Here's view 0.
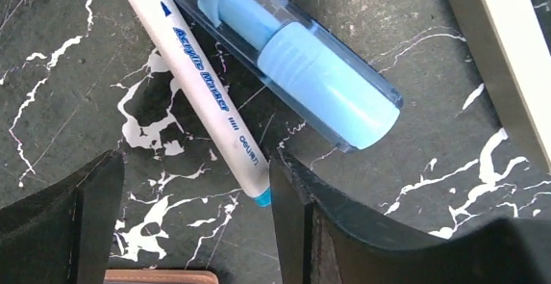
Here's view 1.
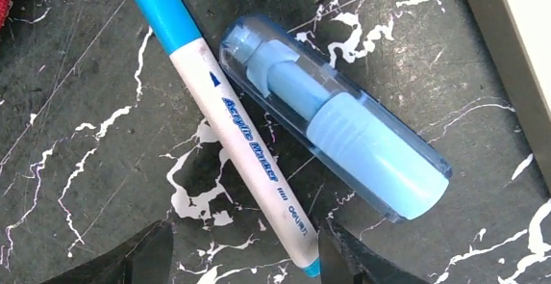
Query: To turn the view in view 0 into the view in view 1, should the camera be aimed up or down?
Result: Up.
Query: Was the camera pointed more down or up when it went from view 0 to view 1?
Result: Up.
